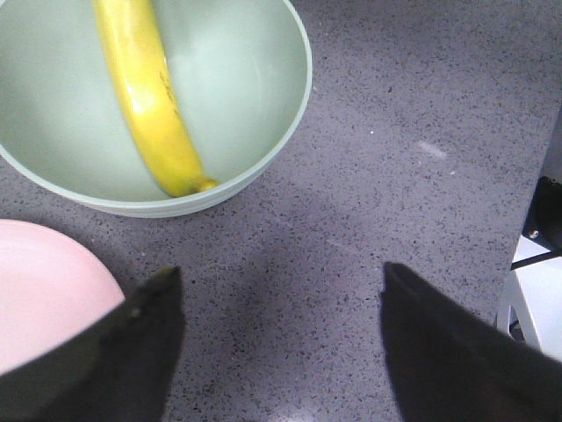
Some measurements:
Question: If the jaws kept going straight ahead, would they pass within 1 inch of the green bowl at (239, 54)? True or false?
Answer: false

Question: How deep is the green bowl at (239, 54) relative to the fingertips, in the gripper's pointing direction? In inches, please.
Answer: Looking down the gripper's axis, the fingertips are behind the green bowl at (239, 54) by 10 inches.

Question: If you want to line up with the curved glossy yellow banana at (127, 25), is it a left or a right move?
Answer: With the gripper as reference, the curved glossy yellow banana at (127, 25) sits to the left.

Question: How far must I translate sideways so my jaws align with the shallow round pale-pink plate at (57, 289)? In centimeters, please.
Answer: The lateral move that lines the hand up with the shallow round pale-pink plate at (57, 289) is 14 centimeters left.

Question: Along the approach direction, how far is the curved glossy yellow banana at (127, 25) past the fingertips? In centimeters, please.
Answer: Depth-wise, along the approach, the curved glossy yellow banana at (127, 25) lies in front of the fingers by 21 centimeters.

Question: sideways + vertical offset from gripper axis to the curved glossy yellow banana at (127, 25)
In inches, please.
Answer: The alignment correction needed for the curved glossy yellow banana at (127, 25) in the gripper's own frame is 4 inches left and 3 inches up.

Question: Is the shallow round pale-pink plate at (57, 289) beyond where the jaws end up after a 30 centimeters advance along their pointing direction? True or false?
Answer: false

